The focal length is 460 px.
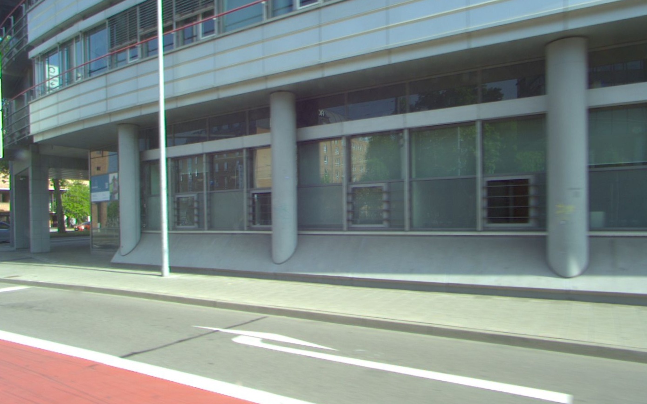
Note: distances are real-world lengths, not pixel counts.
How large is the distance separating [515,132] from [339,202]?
4.07 metres

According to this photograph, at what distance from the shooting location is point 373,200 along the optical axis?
10.8 metres

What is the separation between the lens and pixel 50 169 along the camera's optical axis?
21.1m

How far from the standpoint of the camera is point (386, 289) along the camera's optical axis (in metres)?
9.34

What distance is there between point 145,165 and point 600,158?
12471 mm

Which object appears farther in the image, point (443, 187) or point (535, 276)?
point (443, 187)

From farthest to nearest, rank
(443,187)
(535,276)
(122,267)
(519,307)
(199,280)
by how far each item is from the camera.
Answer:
(122,267) → (199,280) → (443,187) → (535,276) → (519,307)

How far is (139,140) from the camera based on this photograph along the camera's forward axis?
1430cm

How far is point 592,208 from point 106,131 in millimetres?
13969

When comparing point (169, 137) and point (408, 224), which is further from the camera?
point (169, 137)

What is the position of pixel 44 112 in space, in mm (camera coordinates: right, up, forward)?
(-9971, 3073, 16142)

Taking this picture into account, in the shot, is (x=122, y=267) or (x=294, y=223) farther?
(x=122, y=267)

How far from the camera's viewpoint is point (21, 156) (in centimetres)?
2306

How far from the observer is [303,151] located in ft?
38.8

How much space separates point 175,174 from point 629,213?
11514mm

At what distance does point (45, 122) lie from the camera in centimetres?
1615

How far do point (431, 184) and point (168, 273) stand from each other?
687 centimetres

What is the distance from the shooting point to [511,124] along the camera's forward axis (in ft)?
30.9

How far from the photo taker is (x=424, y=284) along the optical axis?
8.93m

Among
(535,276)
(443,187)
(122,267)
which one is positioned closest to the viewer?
(535,276)

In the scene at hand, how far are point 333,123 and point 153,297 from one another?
18.4ft

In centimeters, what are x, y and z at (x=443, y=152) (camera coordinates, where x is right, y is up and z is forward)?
(259, 102, 1004)

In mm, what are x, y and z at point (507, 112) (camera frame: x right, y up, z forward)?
(3544, 1642, 9044)
